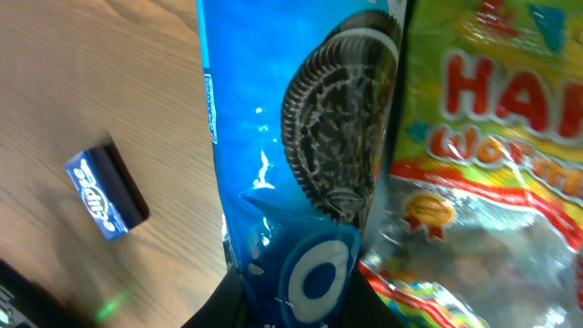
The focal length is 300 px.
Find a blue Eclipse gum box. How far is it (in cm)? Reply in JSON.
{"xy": [96, 169], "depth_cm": 24.3}
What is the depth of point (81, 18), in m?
0.230
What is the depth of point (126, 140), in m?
0.247
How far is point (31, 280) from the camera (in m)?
0.398
